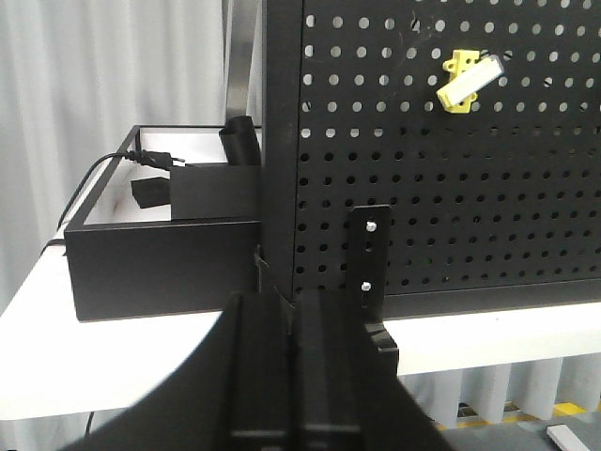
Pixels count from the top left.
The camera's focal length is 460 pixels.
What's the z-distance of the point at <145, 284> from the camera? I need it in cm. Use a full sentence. The point at <145, 284> has a depth from the camera of 33.4 cm.
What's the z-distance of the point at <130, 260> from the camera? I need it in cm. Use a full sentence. The point at <130, 260> has a depth from the camera of 32.6 cm.
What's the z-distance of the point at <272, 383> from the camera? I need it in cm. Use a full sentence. The point at <272, 383> has a depth from the camera of 7.7 cm.
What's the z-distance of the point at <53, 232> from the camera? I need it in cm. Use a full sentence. The point at <53, 232> has a depth from the camera of 100.8 cm.
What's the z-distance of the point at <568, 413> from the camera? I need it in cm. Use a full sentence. The point at <568, 413> has a depth from the camera of 142.4 cm.
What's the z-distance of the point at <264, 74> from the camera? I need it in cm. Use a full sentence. The point at <264, 74> has a depth from the camera of 27.3 cm.
